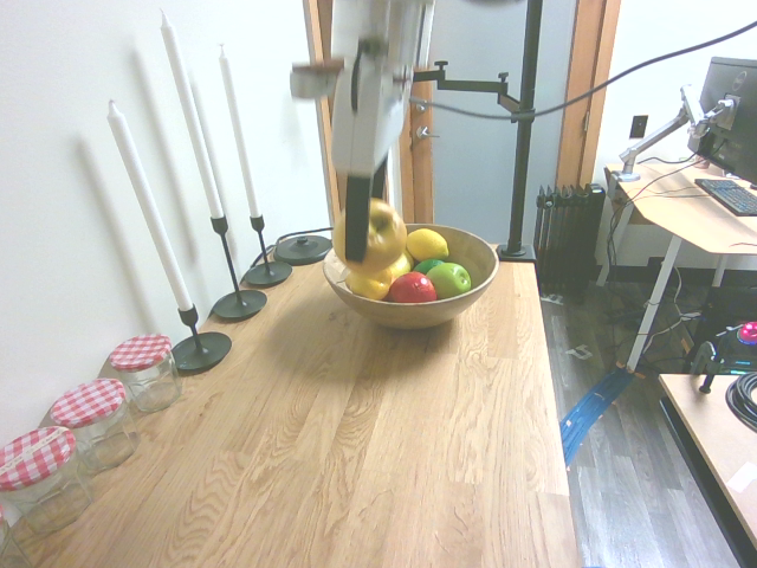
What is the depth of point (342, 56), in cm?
39.9
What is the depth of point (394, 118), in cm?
45.7
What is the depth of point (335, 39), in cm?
40.2
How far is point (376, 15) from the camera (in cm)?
37.3
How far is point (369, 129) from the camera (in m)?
0.360
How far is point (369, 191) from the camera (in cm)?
42.9
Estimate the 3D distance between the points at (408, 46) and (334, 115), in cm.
9.4
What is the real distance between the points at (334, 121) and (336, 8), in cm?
10.8
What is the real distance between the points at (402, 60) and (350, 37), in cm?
4.7
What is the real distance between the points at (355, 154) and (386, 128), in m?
0.063
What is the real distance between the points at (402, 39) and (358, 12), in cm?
4.0
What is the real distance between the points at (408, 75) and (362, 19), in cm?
6.5
